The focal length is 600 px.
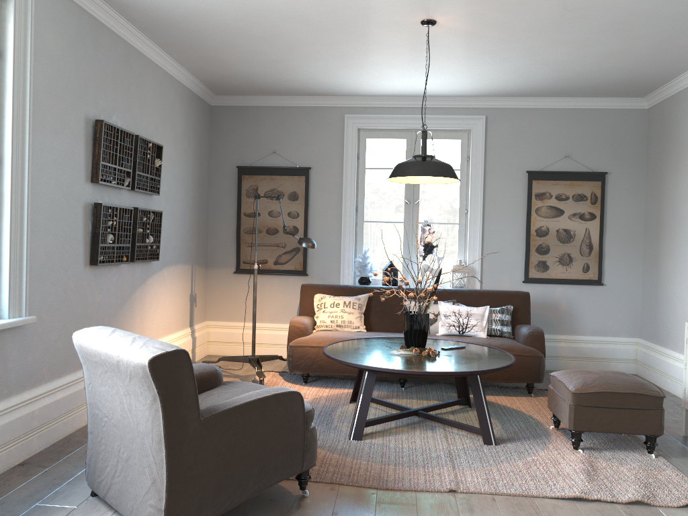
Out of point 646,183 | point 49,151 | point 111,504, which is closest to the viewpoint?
point 111,504

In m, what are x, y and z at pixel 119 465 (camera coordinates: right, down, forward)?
(-0.96, 0.91, 2.55)

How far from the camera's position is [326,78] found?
5.49 m

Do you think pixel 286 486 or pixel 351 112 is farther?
pixel 351 112

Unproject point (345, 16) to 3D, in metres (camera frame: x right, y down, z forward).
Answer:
(0.01, -1.59, 3.99)

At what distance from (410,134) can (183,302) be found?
285cm

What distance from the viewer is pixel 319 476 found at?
3.07 meters

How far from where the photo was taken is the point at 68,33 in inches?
141

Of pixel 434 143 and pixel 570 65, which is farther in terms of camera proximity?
pixel 434 143

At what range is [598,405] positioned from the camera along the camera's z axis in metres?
3.48

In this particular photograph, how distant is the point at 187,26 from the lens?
14.0 ft

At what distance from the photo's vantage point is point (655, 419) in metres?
3.46

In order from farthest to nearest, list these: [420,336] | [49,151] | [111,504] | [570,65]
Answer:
[570,65] → [420,336] → [49,151] → [111,504]

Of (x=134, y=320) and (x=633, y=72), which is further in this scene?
(x=633, y=72)

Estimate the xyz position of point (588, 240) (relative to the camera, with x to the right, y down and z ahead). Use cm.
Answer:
(246, -13, 597)

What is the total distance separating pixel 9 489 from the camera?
2838 millimetres

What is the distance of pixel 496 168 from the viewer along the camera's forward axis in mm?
6081

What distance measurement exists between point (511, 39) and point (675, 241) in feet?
8.00

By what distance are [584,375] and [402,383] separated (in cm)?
165

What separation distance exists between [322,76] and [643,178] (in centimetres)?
335

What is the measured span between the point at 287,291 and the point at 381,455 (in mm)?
3096

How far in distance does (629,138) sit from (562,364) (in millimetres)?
2361

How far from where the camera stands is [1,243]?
308 cm
